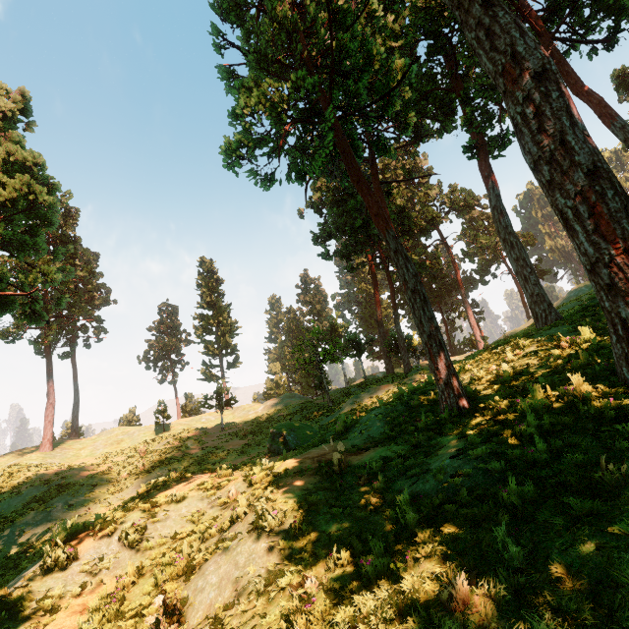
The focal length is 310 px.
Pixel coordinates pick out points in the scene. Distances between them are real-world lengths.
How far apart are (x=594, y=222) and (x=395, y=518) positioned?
22.0ft

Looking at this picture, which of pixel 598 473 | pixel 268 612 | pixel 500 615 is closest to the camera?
pixel 500 615

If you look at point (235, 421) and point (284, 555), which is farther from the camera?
point (235, 421)

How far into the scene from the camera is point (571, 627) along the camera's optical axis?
2451 millimetres

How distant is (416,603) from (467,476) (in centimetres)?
238

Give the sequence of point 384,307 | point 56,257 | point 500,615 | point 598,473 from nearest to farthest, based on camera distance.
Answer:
point 500,615 → point 598,473 → point 56,257 → point 384,307

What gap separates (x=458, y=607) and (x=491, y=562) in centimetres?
63

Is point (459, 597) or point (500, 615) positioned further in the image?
point (459, 597)

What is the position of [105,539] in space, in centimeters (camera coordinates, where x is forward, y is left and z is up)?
(833, 553, -595)

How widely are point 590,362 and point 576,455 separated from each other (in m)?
4.60

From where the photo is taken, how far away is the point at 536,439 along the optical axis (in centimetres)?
480

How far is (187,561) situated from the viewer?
697 cm

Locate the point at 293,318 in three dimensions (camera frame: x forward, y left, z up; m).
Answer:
(68.12, 4.58, -0.96)

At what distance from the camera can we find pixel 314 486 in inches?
302

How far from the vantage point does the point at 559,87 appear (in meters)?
6.61

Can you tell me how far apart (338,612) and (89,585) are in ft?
22.1

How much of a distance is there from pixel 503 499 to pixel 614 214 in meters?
5.58

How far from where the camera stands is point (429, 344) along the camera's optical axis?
9180 millimetres

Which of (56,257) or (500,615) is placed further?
(56,257)

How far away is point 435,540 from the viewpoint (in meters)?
4.30

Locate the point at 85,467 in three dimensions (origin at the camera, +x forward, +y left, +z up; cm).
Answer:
(2620, 1904, -1273)

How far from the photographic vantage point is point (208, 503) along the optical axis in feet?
31.1

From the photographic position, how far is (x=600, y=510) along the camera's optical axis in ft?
10.7
